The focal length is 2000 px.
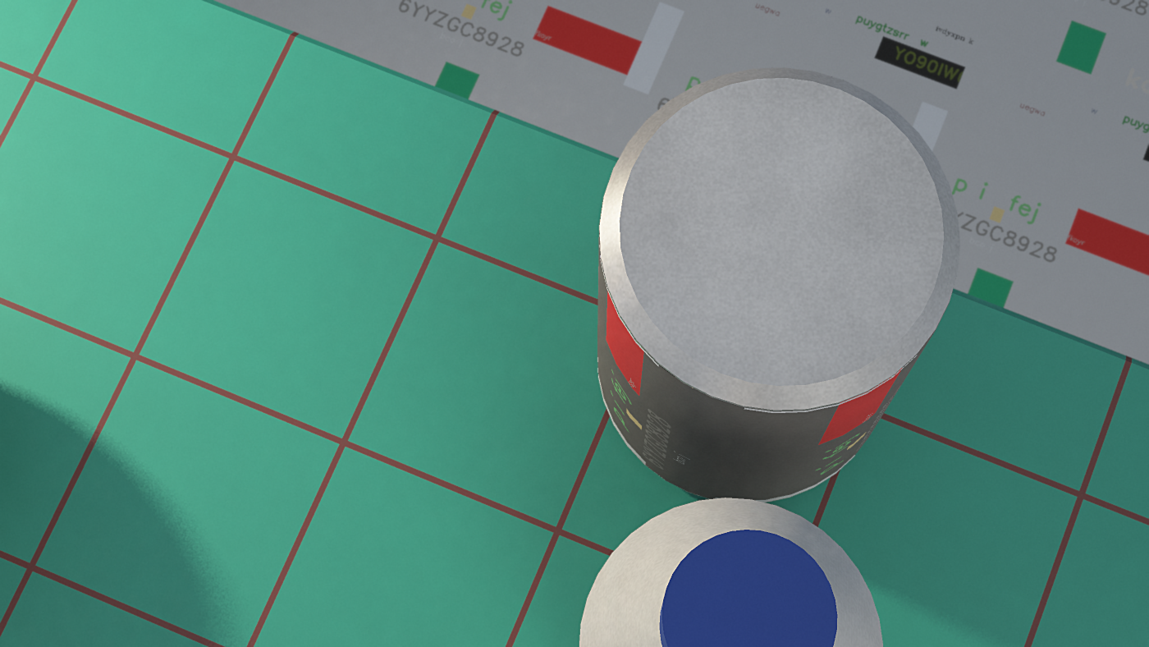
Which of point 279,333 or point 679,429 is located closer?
point 679,429

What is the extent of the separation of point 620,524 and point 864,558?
6.1 cm

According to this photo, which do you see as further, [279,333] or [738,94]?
[279,333]

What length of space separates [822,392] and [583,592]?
0.397 ft

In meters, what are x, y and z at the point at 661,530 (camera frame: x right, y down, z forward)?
(0.017, 0.040, 0.385)

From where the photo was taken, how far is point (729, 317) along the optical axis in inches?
15.78

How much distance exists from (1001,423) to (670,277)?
0.141 m

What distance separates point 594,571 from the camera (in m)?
0.498

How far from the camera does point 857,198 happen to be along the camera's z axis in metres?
0.407

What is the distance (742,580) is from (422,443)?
17.8cm

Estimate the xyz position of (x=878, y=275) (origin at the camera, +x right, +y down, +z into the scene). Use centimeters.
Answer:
(6.1, -1.0, 40.3)

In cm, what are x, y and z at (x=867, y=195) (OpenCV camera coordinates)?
(6.0, -2.6, 40.8)

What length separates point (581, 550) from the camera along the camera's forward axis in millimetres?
499

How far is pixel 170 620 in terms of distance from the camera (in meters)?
0.495

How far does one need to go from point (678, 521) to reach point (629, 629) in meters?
0.026

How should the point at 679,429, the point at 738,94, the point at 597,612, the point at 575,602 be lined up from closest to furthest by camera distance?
the point at 597,612 → the point at 738,94 → the point at 679,429 → the point at 575,602

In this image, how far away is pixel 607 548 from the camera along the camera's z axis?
1.638 ft

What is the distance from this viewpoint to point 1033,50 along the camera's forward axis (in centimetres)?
144.7

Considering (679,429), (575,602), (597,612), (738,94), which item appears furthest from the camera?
(575,602)

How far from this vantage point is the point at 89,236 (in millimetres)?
522

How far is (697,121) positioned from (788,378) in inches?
2.27

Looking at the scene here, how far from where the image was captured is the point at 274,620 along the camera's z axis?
1.624ft

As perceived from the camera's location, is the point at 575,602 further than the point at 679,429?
Yes
